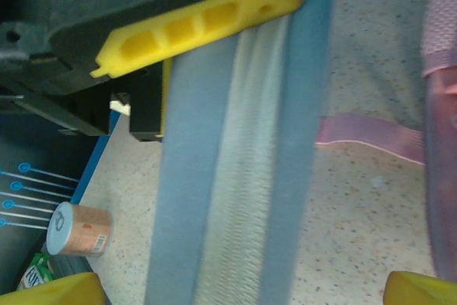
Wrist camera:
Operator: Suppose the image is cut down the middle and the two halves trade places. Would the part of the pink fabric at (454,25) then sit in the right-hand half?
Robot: no
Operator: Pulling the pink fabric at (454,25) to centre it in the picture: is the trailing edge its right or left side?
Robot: right
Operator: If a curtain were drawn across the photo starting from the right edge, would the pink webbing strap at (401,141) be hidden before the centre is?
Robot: yes
